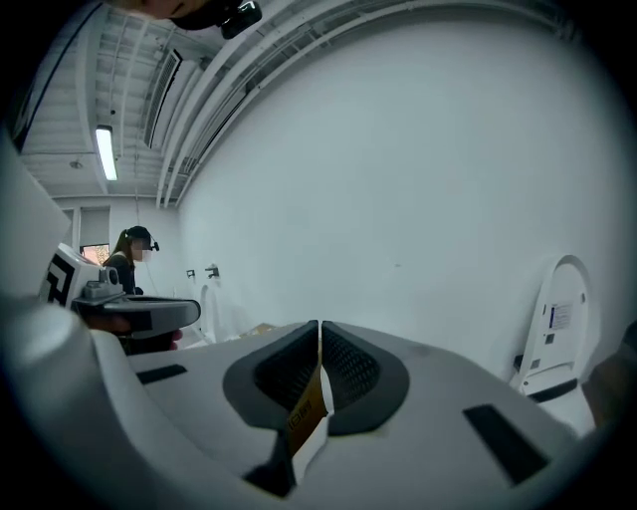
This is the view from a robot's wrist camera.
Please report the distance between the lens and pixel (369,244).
Roughly 0.620 meters
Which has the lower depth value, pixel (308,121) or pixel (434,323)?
Pixel (434,323)
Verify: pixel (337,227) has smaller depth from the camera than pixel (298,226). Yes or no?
Yes
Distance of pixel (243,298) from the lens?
Roughly 1.240 meters
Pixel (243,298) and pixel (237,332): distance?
Roughly 0.562 meters
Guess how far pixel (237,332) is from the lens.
Roughly 1.434 meters
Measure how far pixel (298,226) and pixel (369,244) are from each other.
Roughly 0.403 meters
